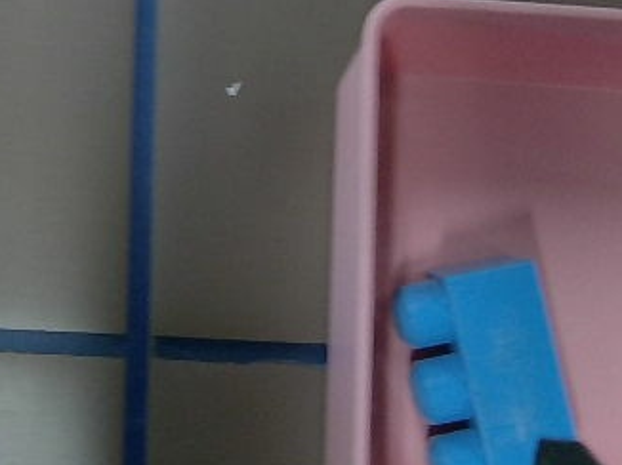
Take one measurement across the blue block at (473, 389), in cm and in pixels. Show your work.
Real span ≈ 5.8 cm
Opposite edges: (417, 403), (560, 368)
Span in the image = √((560 - 417)² + (403 - 368)²) = 147 px
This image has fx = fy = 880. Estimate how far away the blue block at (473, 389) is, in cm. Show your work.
Distance from the camera = focal length × real span / span in the image = 880 × 5.8 / 147 = 34.7 cm
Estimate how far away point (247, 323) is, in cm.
39.1
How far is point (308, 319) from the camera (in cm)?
39.2
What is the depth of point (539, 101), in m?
0.40
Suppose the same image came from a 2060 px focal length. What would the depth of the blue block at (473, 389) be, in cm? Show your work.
Distance from the camera = focal length × real span / span in the image = 2060 × 5.8 / 147 = 81.3 cm
